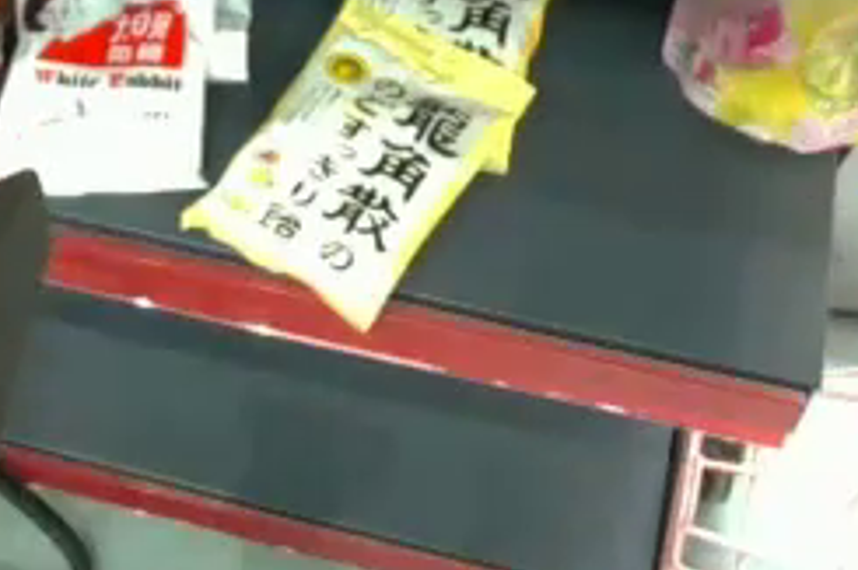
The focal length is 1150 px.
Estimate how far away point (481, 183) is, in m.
0.706
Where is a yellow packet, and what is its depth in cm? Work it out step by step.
Location: (348, 176)
Opposite edges: (282, 102), (438, 215)
Size in pixels = √((438 − 282)² + (215 − 102)²) = 193 px
True size ≈ 12.0 cm
Depth = focal length × true size / size in pixels = 1150 × 12.0 / 193 = 71.5 cm
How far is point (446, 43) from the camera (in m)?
0.726
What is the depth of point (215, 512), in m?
1.035
